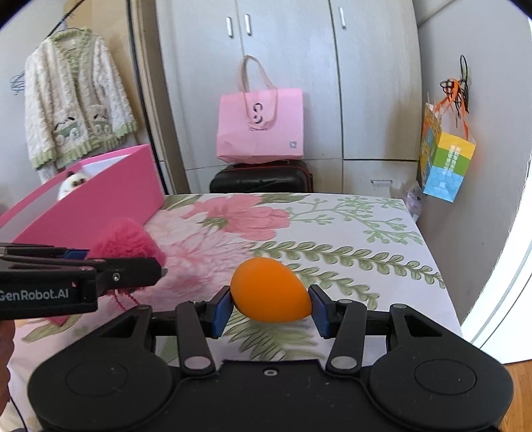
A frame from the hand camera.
Give me the width of the orange egg-shaped soft ball, please. A rough figure will do. 4 centimetres
Of the two, the heart and the floral cloth, which is closest to the camera? the heart
What's the depth to the orange egg-shaped soft ball? A rough figure will do. 13 centimetres
